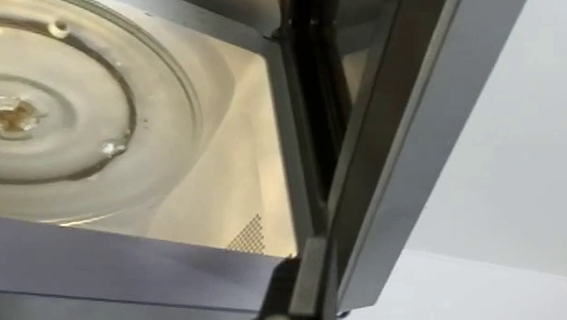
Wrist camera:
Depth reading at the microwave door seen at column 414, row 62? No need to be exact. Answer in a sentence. Measured from the camera, the microwave door seen at column 414, row 62 is 21 cm away.
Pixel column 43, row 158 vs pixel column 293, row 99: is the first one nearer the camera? no
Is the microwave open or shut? The microwave is open.
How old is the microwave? Can't tell from the photo.
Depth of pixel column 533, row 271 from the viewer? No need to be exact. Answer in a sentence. The distance from the camera to pixel column 533, row 271 is 96 cm.
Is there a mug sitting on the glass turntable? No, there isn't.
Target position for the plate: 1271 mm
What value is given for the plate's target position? 1271 mm
